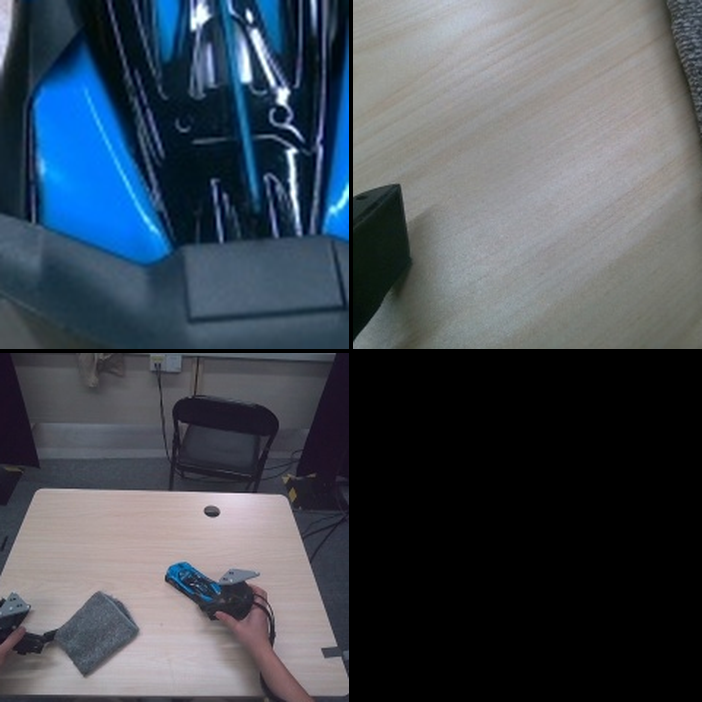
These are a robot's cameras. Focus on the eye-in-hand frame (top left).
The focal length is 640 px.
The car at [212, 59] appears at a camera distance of 3 inches.
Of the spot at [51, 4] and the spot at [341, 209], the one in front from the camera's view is the spot at [341, 209].
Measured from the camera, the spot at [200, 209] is 3 inches away.
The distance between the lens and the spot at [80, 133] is 3 inches.
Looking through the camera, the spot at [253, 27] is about 3 inches away.
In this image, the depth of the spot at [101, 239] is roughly 3 inches.
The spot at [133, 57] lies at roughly 3 inches from the camera.
